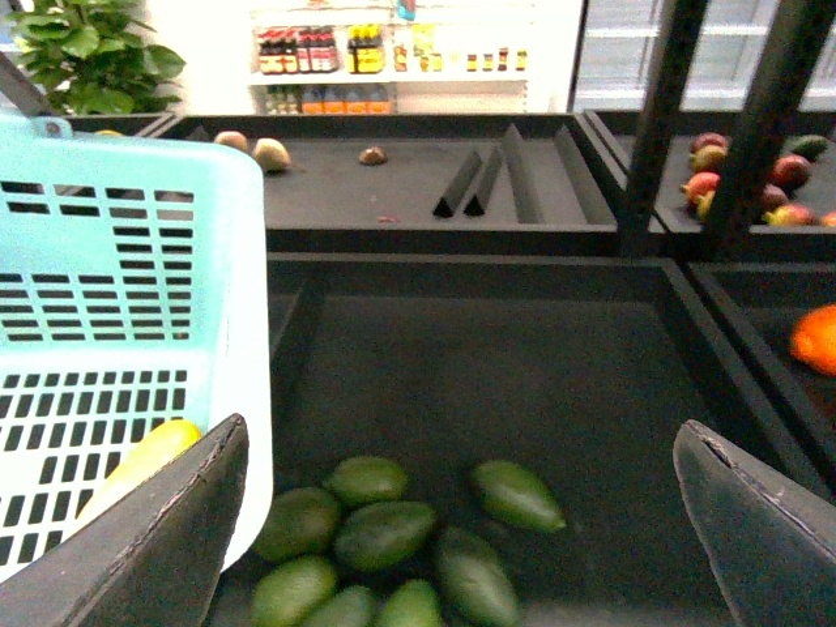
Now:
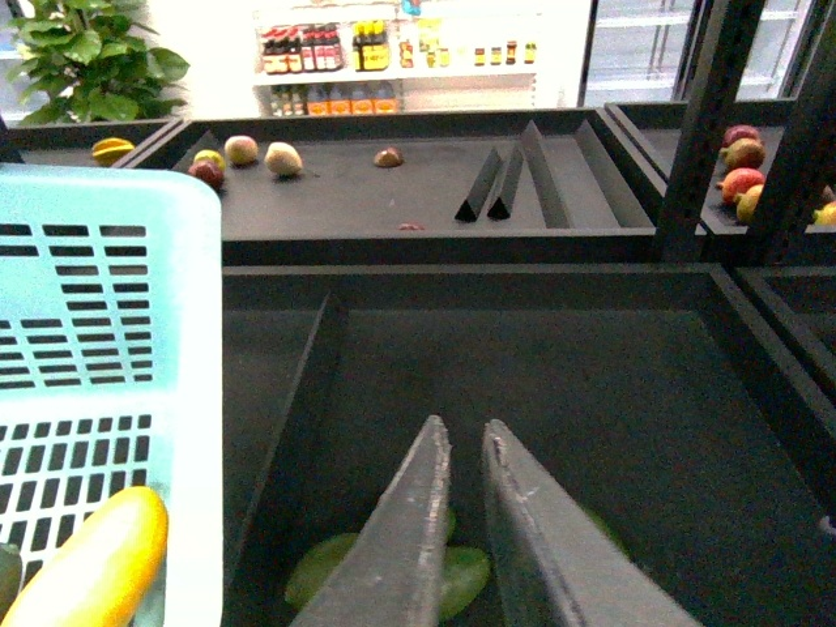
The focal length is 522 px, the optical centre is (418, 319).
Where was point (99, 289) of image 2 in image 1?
[149, 249]
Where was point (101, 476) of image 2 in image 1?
[142, 420]
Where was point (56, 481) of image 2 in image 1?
[104, 423]
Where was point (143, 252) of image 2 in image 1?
[190, 217]
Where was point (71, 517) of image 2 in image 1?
[117, 454]
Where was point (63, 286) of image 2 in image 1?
[118, 245]
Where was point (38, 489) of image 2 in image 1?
[88, 428]
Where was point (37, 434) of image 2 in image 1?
[86, 382]
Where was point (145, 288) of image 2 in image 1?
[189, 250]
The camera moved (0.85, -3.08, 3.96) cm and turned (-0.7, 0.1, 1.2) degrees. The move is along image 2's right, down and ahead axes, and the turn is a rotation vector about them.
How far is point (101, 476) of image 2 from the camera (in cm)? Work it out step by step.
In image 1: (142, 420)
Lens distortion: small
Corrected for the turn = (142, 420) rotated by (0.7, -0.1, -1.2) degrees = (144, 419)
Parallax in y = 419 − 476 = -57 px
Pixels from centre = 419 − 319 = 100 px
Depth = (focal length × move down − pixels from centre × move ahead) ÷ parallax = (522 × (-3.08) − 100 × 3.96) ÷ (-57) = (-1607.76 − 396) ÷ (-57) = -2003.76 ÷ (-57) = 35.2 cm
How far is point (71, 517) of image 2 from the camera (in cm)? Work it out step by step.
In image 1: (117, 454)
Lens distortion: small
Corrected for the turn = (117, 454) rotated by (0.7, -0.1, -1.2) degrees = (120, 454)
Parallax in y = 454 − 517 = -63 px
Pixels from centre = 454 − 319 = 135 px
Depth = (focal length × move down − pixels from centre × move ahead) ÷ parallax = (522 × (-3.08) − 135 × 3.96) ÷ (-63) = (-1607.76 − 534.6) ÷ (-63) = -2142.36 ÷ (-63) = 34.0 cm
